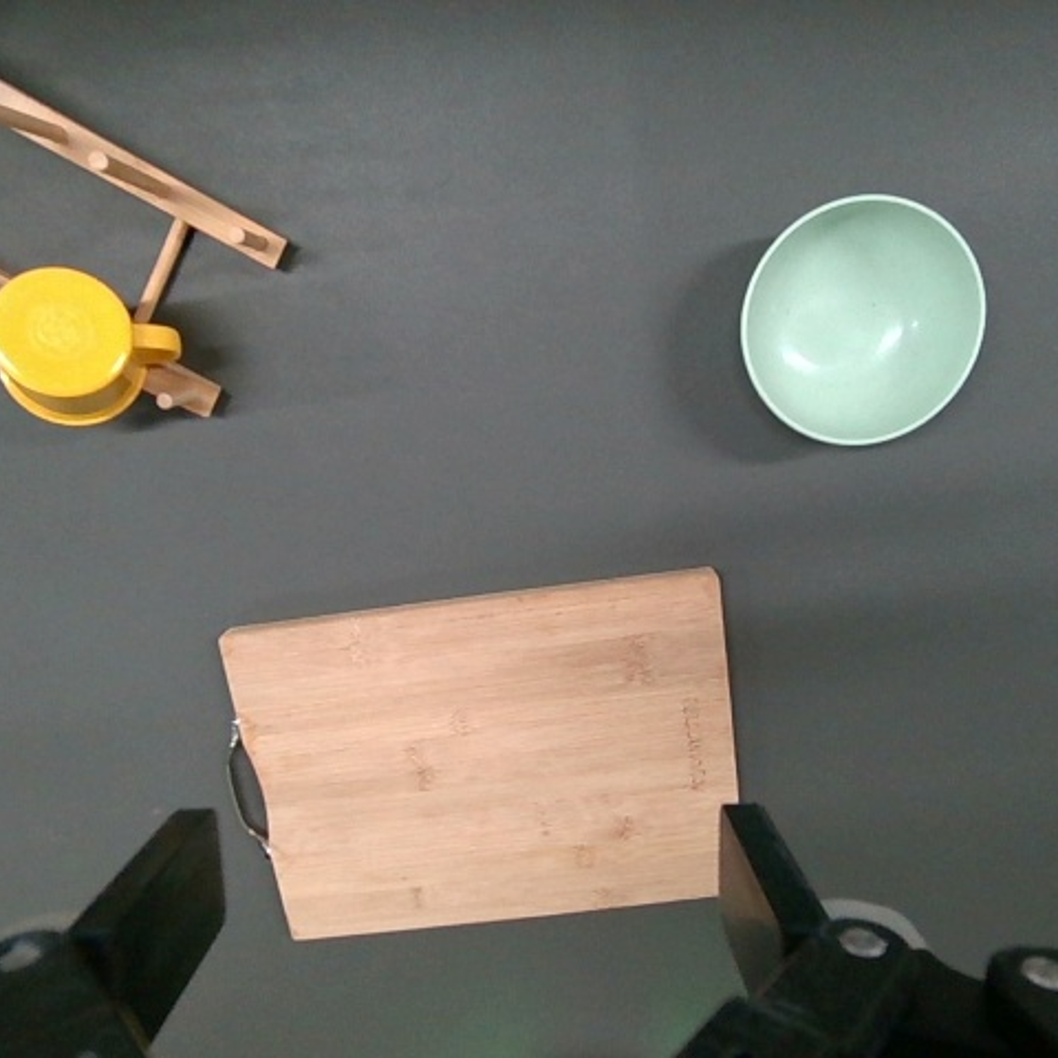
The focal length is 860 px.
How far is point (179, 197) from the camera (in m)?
0.486
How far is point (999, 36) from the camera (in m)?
0.487
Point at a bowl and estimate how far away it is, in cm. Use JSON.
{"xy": [862, 320], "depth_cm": 51.4}
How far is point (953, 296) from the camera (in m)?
0.482
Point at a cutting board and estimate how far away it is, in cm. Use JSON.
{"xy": [488, 752], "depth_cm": 58.2}
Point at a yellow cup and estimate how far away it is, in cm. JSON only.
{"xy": [69, 340], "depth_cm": 43.4}
